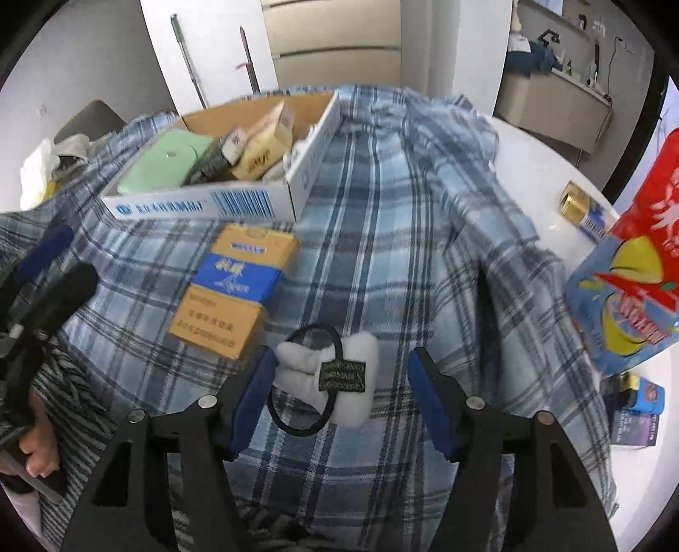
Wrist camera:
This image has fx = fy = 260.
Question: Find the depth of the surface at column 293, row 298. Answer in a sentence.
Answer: From where the picture was taken, the surface at column 293, row 298 is about 0.159 metres away.

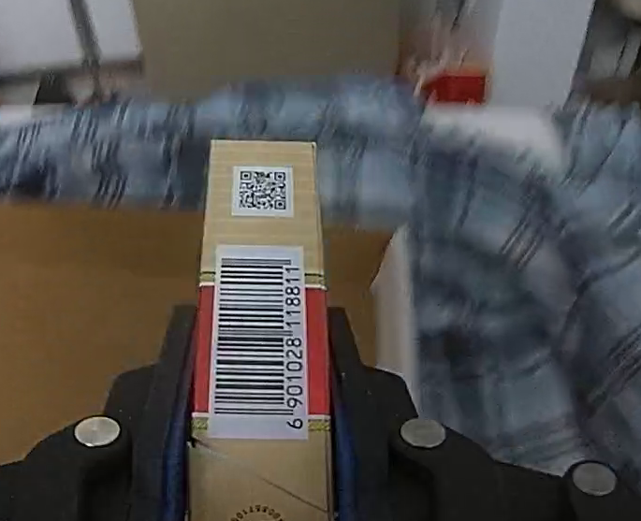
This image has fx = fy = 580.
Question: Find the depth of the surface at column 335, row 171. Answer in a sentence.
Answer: From where the picture was taken, the surface at column 335, row 171 is about 0.294 metres away.

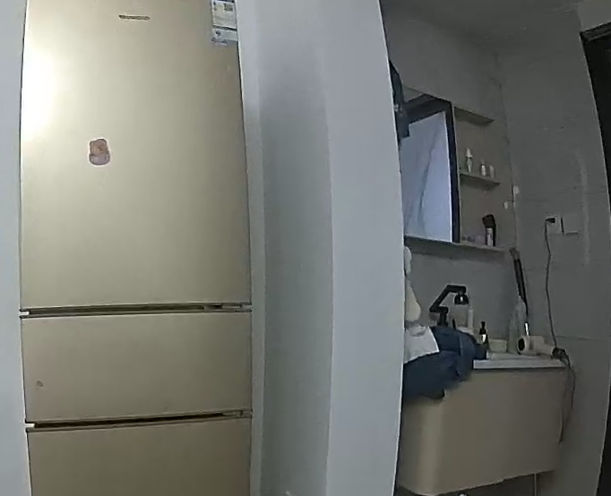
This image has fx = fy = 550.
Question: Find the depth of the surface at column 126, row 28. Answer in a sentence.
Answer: From where the picture was taken, the surface at column 126, row 28 is about 1.214 metres away.

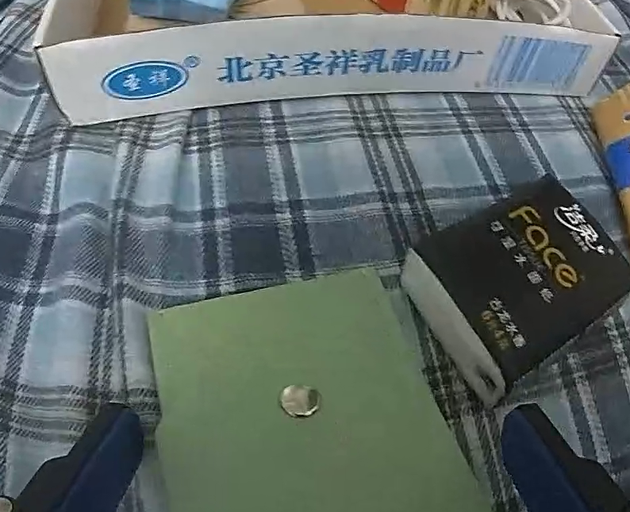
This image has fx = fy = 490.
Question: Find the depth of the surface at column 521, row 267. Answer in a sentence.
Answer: From where the picture was taken, the surface at column 521, row 267 is about 0.128 metres away.

